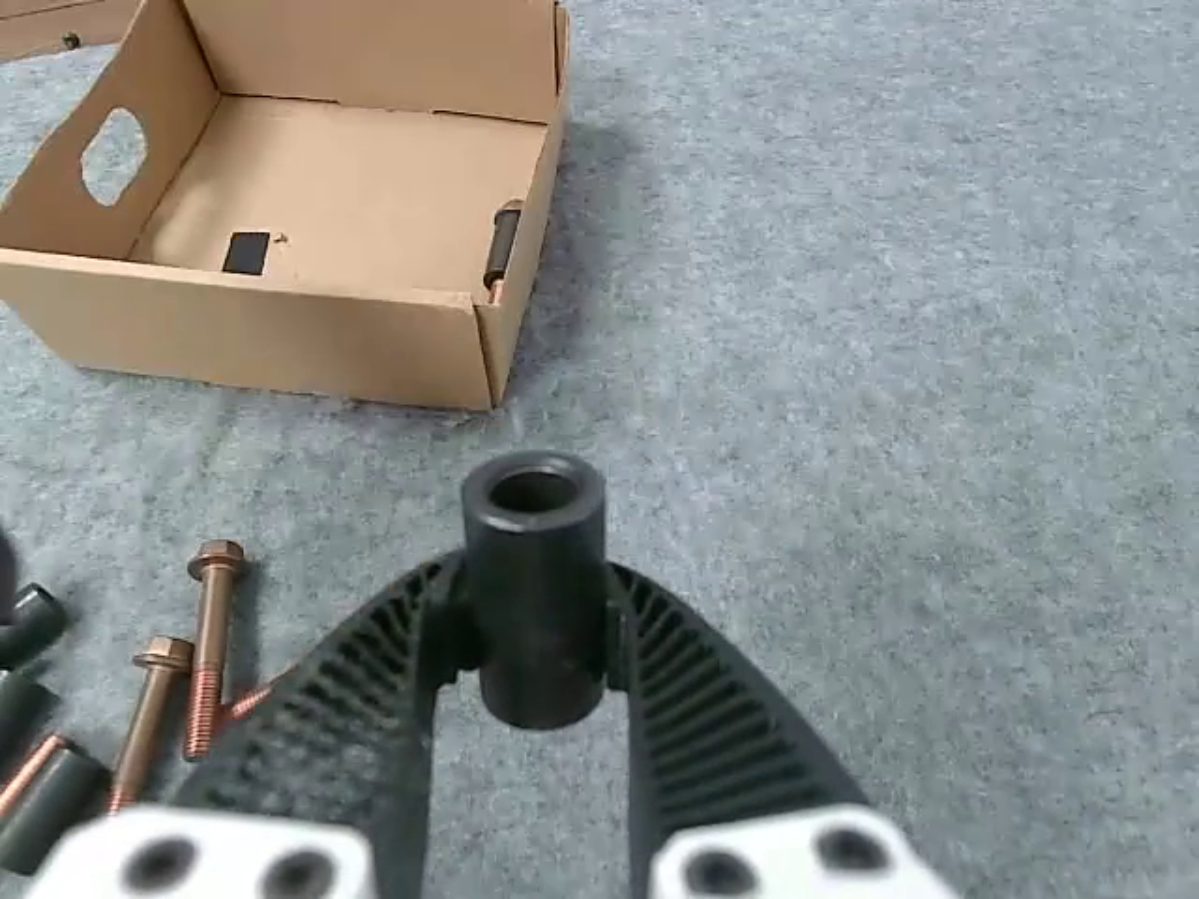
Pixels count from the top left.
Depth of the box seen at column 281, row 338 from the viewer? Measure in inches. Around 12.4 inches.
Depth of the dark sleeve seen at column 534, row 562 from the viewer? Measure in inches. Around 4.5 inches.
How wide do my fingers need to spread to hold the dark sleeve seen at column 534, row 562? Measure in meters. Around 0.020 meters across.
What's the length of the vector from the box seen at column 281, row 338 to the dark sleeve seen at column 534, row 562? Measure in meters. Roughly 0.234 meters in a straight line.
